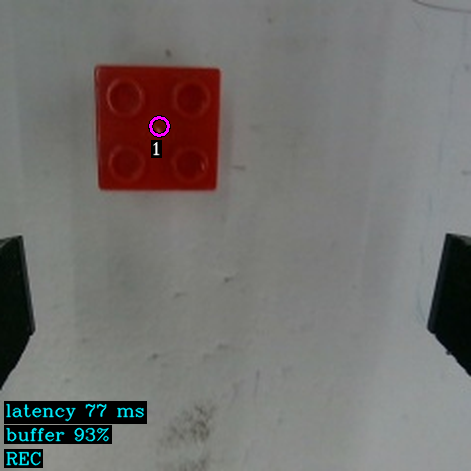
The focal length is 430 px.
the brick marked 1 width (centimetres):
3.6
